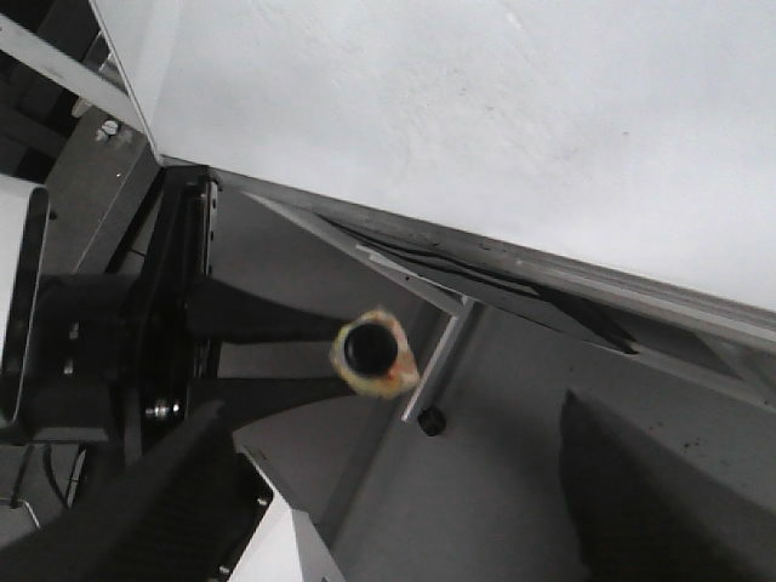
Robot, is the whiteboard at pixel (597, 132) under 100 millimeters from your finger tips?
nope
